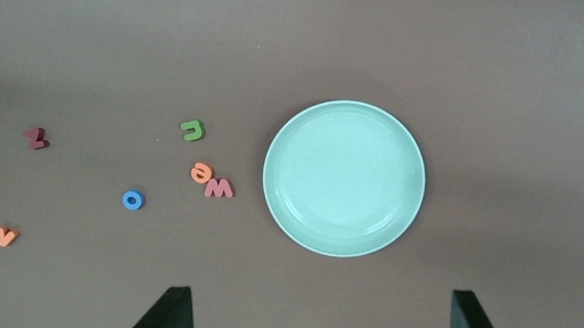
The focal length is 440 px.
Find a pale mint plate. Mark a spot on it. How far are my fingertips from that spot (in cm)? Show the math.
Where the fingertips would meet: at (325, 300), depth ~ 16.4 cm
Pale mint plate: at (345, 166), depth ~ 55.9 cm
Ahead = object depth - fingertip depth = 55.9 - 16.4 = 39.5 cm
Right of the fingertips ~ -0.1 cm
Down from the fingertips ~ -2.5 cm
Total distance = sqrt(ahead**2 + right**2 + down**2) = sqrt(39.5**2 + (-0.1)**2 + (-2.5)**2) = 39.6 cm
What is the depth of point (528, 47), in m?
0.537
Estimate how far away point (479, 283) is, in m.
0.591
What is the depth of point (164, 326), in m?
0.128
